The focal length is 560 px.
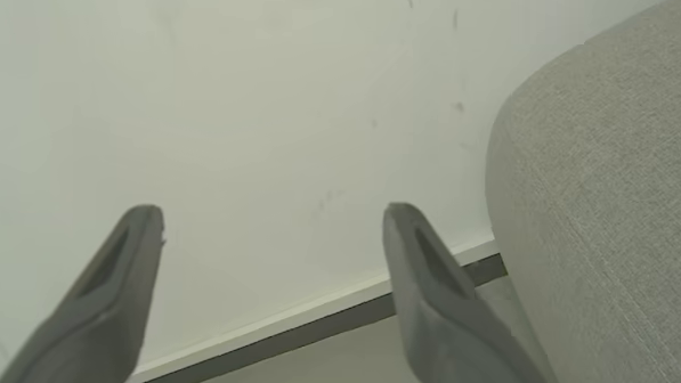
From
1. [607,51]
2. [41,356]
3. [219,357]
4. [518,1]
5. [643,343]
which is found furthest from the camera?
[219,357]

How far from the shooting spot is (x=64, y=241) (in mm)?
706

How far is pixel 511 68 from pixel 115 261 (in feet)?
1.878

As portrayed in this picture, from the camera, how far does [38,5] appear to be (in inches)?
21.82

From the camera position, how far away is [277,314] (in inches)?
30.50

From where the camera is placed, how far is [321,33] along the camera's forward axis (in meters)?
0.578

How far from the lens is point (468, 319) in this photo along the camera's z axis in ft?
0.275

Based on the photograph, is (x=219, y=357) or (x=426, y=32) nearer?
(x=426, y=32)

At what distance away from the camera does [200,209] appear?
0.684 m

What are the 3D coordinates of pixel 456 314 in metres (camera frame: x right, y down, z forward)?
(0.017, 0.018, 0.084)

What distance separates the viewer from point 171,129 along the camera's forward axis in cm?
62.9

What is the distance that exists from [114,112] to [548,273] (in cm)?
48.5

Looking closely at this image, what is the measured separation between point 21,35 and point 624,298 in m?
0.601

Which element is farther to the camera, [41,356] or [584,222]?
[584,222]

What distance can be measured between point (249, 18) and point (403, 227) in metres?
0.511

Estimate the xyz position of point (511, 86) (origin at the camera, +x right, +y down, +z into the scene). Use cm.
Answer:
(18.2, -11.3, 61.4)

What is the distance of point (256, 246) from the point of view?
2.346 feet

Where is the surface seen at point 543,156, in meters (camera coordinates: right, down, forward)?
(0.136, -0.024, 0.386)

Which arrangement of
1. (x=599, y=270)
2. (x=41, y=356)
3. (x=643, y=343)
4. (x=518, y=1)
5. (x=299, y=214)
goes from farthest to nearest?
(x=299, y=214)
(x=518, y=1)
(x=599, y=270)
(x=643, y=343)
(x=41, y=356)

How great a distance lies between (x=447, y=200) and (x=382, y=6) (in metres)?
0.244

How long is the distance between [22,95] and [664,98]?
610 mm

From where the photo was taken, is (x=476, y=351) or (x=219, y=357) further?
(x=219, y=357)

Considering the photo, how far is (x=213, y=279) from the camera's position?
0.742 meters
